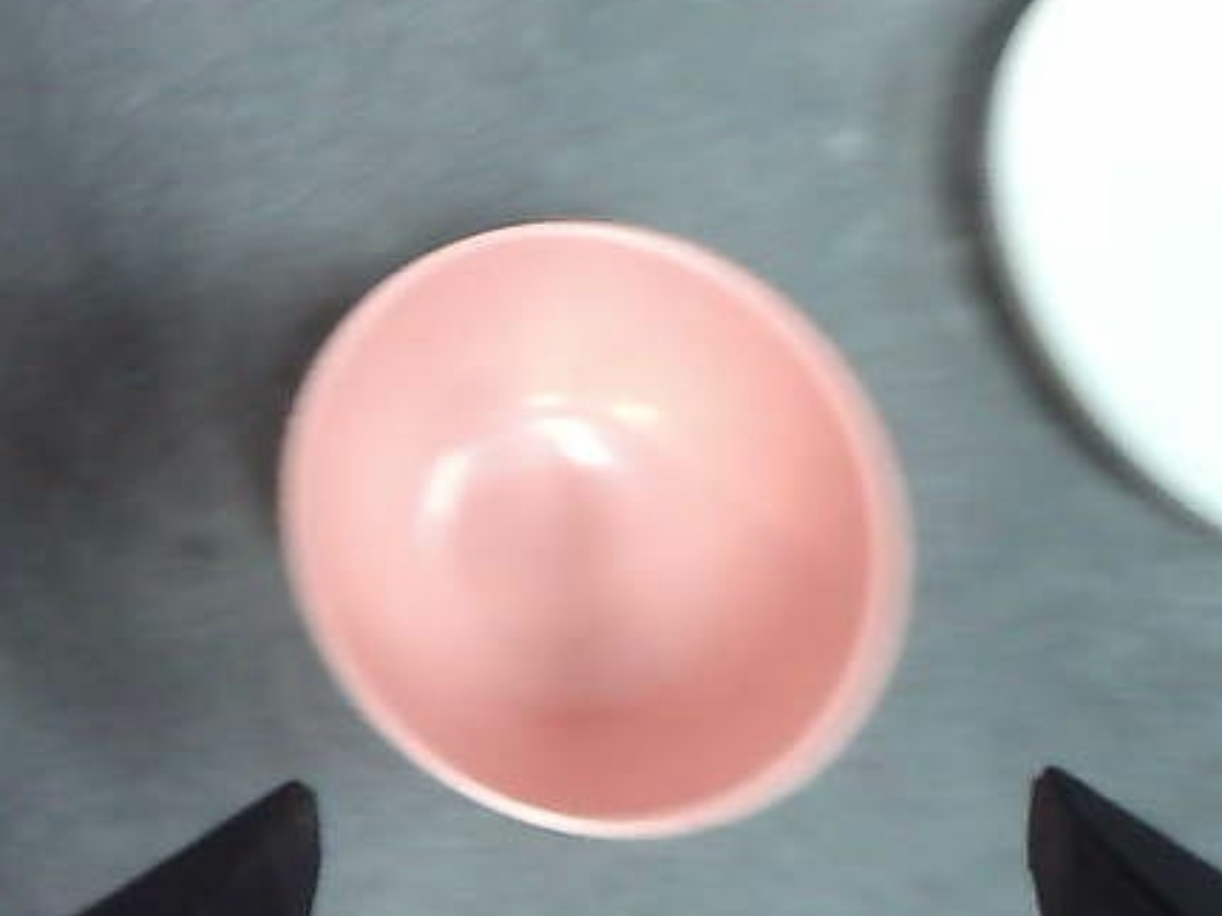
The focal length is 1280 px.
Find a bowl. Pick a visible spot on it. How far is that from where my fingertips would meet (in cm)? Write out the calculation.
Where the fingertips would meet: pixel (689, 813), depth ≈ 12.3 cm
Bowl: pixel (596, 514), depth ≈ 30.1 cm
Ahead = object depth - fingertip depth = 30.1 - 12.3 = 17.8 cm
Right of the fingertips ≈ -2.0 cm
Down from the fingertips ≈ -2.7 cm
Straight-line distance = √(ahead² + right² + down²) = √(17.8² + (-2.0)² + (-2.7)²) = 18.1 cm
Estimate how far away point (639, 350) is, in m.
0.288
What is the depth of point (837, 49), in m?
0.368
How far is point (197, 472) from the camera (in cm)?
27.8
